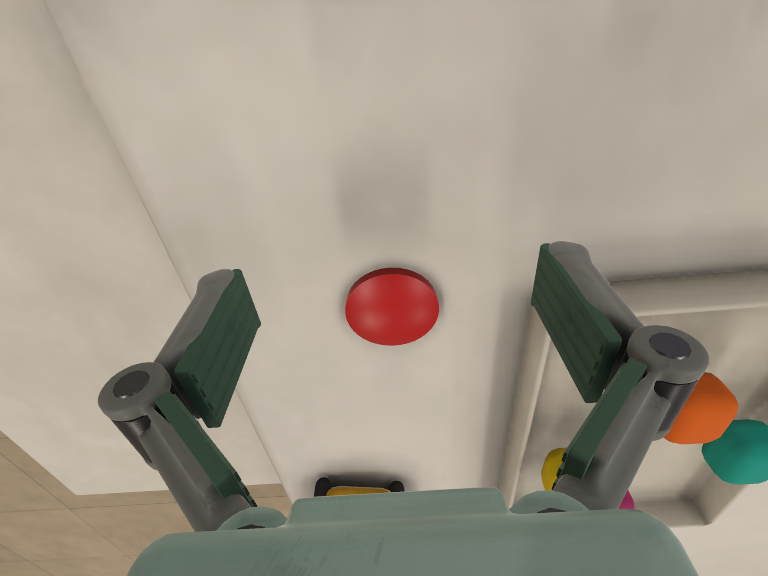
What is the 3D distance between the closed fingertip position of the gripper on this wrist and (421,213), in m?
0.066

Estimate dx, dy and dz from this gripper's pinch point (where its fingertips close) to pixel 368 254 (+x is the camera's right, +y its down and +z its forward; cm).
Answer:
(-1.0, -1.6, 6.8)

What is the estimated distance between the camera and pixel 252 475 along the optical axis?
5.533ft

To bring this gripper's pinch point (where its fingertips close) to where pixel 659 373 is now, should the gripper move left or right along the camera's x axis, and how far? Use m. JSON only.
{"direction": "right", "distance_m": 0.055}

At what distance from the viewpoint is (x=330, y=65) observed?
0.500ft

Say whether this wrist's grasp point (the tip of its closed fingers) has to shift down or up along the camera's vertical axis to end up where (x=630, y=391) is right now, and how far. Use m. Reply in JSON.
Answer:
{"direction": "down", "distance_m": 0.022}

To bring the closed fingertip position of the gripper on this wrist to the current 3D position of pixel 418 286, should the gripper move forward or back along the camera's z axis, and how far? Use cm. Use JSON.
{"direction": "forward", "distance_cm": 7.2}

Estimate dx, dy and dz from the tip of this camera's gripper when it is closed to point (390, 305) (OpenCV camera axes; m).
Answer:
(0.001, 0.011, 0.075)

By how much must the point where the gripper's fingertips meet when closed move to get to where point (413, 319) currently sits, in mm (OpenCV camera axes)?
(14, 18, 81)

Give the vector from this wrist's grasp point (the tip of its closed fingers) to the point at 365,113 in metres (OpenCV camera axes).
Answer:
(-0.010, -0.070, 0.027)

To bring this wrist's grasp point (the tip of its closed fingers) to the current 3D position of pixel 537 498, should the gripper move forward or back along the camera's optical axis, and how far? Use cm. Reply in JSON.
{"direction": "back", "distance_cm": 7.1}

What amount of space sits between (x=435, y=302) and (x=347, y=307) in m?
0.048

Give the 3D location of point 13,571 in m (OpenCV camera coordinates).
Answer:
(-2.254, 1.725, 2.423)

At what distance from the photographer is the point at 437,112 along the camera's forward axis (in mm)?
163

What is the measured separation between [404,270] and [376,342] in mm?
50

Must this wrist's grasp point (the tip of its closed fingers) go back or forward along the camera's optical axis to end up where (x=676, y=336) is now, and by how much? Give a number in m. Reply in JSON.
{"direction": "back", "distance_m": 0.047}

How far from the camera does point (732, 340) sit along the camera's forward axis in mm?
242

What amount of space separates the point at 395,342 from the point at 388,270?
1.86 inches

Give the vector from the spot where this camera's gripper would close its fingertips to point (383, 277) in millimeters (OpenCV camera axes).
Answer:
(-3, -4, 69)

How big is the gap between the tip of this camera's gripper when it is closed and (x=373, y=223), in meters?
0.065
